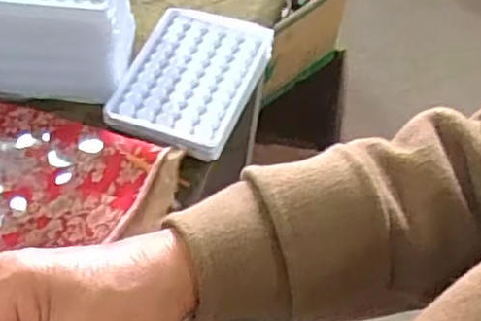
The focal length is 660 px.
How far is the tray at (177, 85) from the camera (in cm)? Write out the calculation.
Endpoints: (224, 15), (155, 142)
Actual span: about 11.3 cm
Span in the image = sqrt((224 - 155)^2 + (142 - 15)^2) = 145 px
Depth = focal length * actual span / span in the image = 660 * 11.3 / 145 = 51.4 cm
